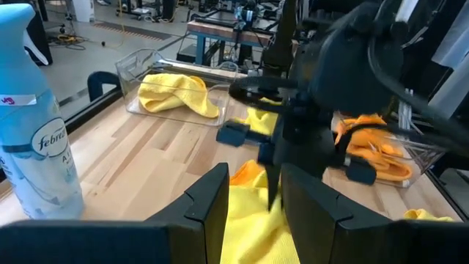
Moving the orange microfiber towel located at (370, 146) horizontally to reach the small white tag: right or left?
Answer: Left
Would you say the spray bottle is closer to the viewer than the orange microfiber towel located at (370, 146), or farther from the viewer?
Answer: Closer
What depth direction, closer to the camera or farther from it, takes the small white tag to the yellow towel located at (168, 91)?
Answer: Farther
Would moving right or moving left take the gripper toward the yellow towel located at (168, 91)?
Answer: Left
The yellow towel located at (168, 91) is the goal: which vertical direction on screen gets the spray bottle there?
Answer: Up
Hey, the gripper's getting a bit close to the spray bottle — which way should it scoot sideways to back off?
Answer: Right
In the image, does the yellow towel located at (168, 91) appear up or down from the orange microfiber towel located at (370, 146)?
Answer: Up
